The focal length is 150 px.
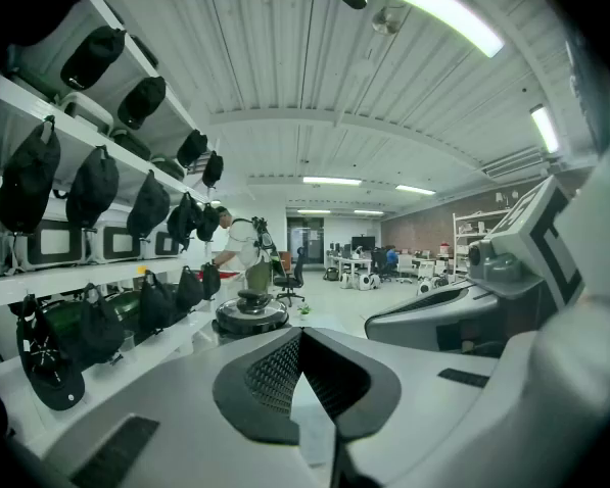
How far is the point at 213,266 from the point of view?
0.96 meters

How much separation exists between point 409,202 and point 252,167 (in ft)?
16.48

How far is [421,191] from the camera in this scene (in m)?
3.44

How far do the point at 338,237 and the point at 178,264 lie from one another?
4.61 m

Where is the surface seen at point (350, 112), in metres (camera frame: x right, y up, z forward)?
(0.630, 1.783, 1.716)

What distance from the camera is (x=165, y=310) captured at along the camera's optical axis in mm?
465

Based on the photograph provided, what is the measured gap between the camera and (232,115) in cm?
158.0

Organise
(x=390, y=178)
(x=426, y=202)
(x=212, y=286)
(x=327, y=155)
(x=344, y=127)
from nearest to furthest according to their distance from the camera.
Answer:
(x=212, y=286)
(x=344, y=127)
(x=327, y=155)
(x=390, y=178)
(x=426, y=202)

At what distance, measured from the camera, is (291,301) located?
2.94 metres

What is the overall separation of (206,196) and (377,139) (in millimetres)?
2688

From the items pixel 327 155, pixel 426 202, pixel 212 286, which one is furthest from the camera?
pixel 426 202

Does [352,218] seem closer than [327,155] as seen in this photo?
No

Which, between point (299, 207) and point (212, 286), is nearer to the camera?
point (212, 286)

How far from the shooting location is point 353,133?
213.1 cm

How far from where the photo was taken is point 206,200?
0.97 m

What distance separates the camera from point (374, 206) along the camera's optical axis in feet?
15.95

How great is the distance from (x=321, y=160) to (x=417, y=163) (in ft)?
6.86

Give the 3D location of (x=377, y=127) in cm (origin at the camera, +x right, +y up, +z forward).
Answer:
(102.1, 164.7, 178.8)

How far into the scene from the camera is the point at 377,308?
2570mm

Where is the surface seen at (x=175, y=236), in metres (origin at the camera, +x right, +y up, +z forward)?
(-0.655, 0.045, 0.643)

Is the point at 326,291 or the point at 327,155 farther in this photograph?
the point at 326,291

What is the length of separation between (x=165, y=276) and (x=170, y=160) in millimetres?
908

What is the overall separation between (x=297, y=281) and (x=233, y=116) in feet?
9.52
